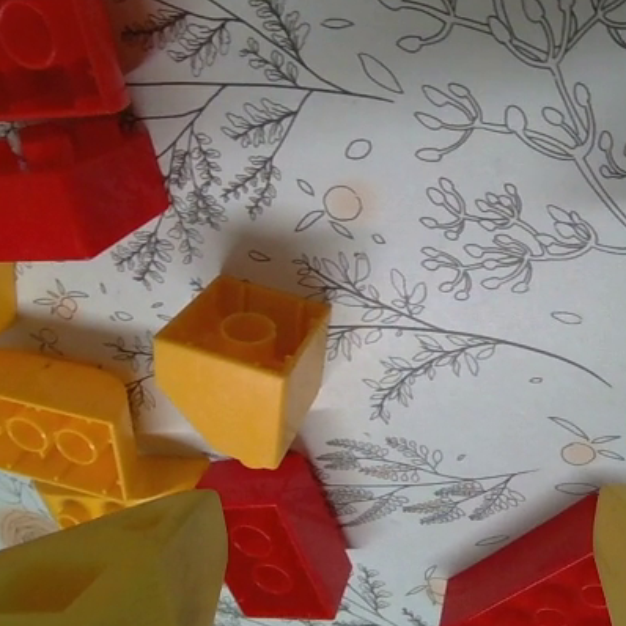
Q1. Suppose the red lego at <529, 603> and the orange lego at <238, 359> switched positions. On which side of the red lego at <529, 603> would the orange lego at <238, 359> then be, right or left?
A1. Right

Q2. If the screen darkens row by row starting at the bottom, which of the red lego at <529, 603> or the orange lego at <238, 359> goes dark first?
A2. The red lego

Q3. If the arm reached for the image centre instead of the red lego at <529, 603>, which way would it need to shift to reach the red lego at <529, 603>, right or left?
A3. Right

